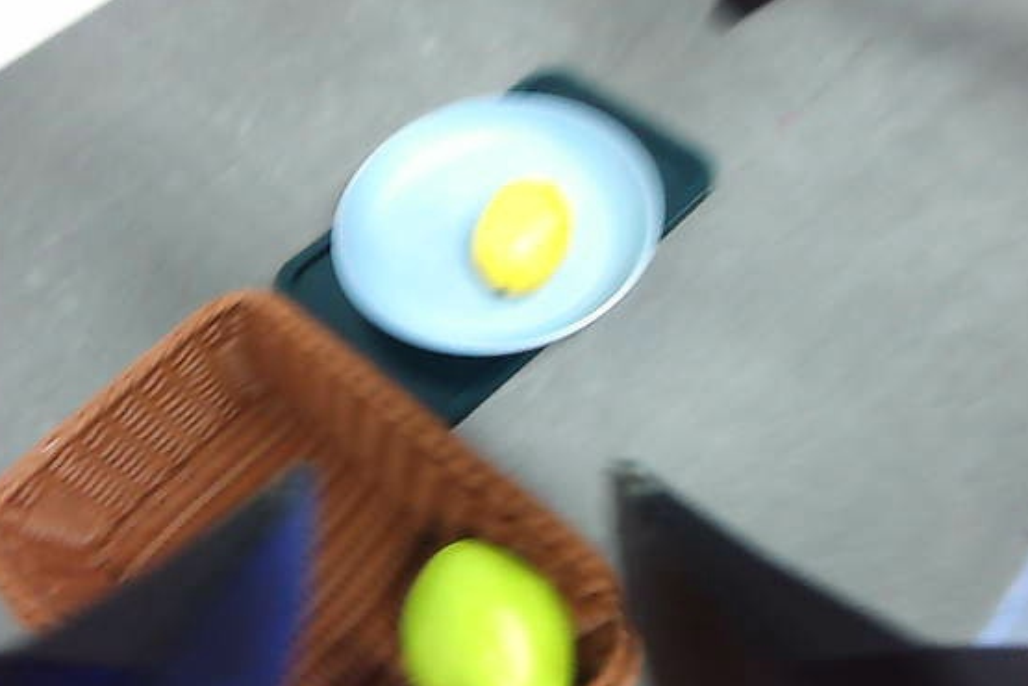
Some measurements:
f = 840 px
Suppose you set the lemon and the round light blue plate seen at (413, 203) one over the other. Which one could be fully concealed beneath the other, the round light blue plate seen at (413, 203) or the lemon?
The lemon.

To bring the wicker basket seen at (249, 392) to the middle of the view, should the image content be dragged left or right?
Right.

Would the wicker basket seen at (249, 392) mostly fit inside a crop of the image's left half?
Yes.

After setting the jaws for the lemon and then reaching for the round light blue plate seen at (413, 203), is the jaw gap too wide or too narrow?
Too narrow.

